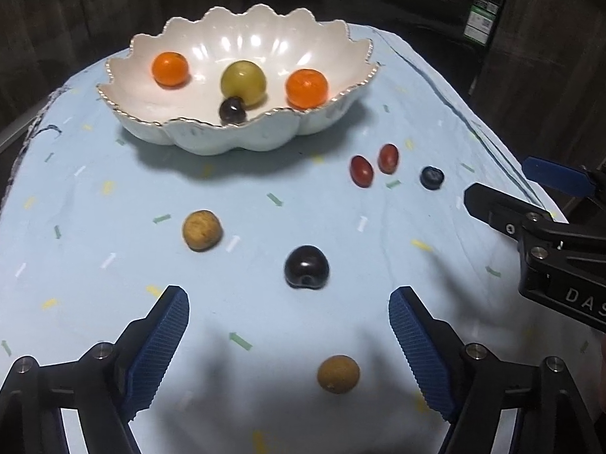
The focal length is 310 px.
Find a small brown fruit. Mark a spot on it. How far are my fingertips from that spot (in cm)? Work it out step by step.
Where the fingertips would meet: at (287, 291), depth ≈ 13.1 cm
Small brown fruit: at (202, 230), depth ≈ 19.8 cm
Forward = object depth − fingertip depth = 19.8 − 13.1 = 6.7 cm
Right of the fingertips ≈ -5.6 cm
Down from the fingertips ≈ -2.2 cm
Straight-line distance = √(forward² + right² + down²) = √(6.7² + (-5.6)² + (-2.2)²) = 9.0 cm
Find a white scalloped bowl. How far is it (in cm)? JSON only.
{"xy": [290, 42], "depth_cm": 35.6}
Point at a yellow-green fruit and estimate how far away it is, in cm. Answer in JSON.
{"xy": [243, 81], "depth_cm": 27.6}
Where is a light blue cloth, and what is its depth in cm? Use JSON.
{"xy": [241, 431], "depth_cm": 13.7}
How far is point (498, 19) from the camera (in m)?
0.343
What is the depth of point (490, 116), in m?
0.472
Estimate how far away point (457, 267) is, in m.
0.203
